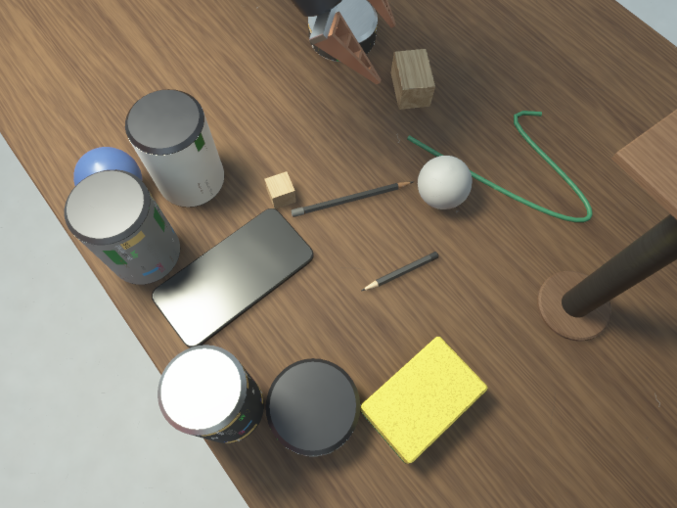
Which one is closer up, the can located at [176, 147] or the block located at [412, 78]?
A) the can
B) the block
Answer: A
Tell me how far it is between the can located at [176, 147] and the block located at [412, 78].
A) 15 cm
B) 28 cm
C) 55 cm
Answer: B
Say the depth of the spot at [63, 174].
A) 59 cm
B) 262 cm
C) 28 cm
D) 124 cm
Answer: A
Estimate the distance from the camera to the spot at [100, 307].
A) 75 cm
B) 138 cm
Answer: B
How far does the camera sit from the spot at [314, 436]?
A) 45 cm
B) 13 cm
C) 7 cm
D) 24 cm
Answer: A
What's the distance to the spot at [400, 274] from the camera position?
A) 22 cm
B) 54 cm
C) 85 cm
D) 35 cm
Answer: B
